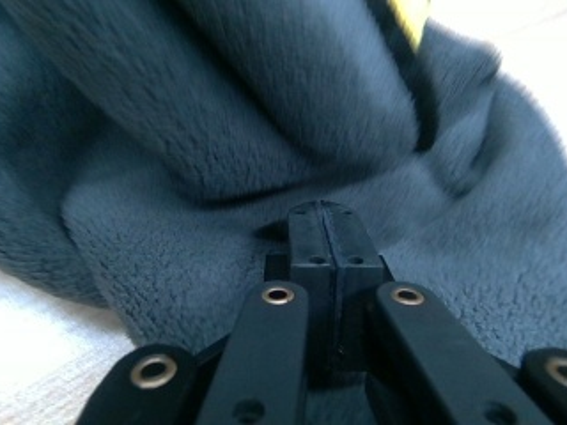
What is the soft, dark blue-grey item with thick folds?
It is a piece of plush, fleece-like fabric.
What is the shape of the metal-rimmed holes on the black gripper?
The metal-rimmed holes are round.
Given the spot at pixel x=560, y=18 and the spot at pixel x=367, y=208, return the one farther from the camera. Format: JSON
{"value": "spot at pixel x=560, y=18"}
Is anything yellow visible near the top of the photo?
Yes, a small patch of yellow is visible near the top.
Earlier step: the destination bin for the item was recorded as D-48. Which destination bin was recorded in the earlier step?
Bin D-48
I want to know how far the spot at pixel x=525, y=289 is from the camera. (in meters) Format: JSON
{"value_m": 0.100}
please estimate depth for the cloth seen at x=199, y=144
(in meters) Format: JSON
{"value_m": 0.094}
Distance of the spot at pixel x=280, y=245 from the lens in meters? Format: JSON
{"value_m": 0.110}
